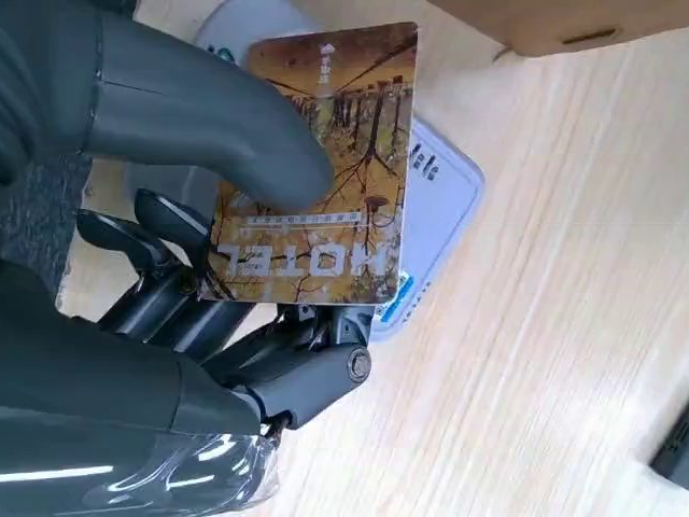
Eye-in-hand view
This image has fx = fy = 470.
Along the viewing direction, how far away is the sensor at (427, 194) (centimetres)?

19.5 cm

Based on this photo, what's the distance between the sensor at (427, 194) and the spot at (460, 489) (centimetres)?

18.3 cm

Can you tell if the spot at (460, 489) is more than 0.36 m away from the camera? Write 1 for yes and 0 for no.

0

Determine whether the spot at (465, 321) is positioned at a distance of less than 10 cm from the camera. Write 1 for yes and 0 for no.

0

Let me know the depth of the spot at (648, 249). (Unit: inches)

11.1 in

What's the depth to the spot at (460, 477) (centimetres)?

26.9 cm

